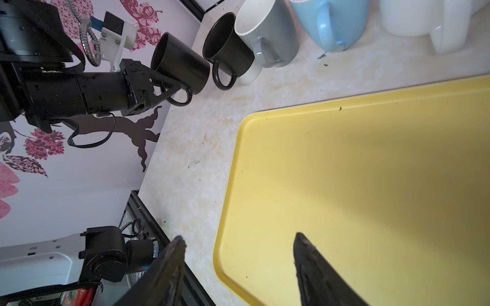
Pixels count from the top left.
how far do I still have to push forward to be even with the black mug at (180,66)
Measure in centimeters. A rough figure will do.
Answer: 29
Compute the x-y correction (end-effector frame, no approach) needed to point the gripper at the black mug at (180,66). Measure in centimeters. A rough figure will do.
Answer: left: 11 and up: 7
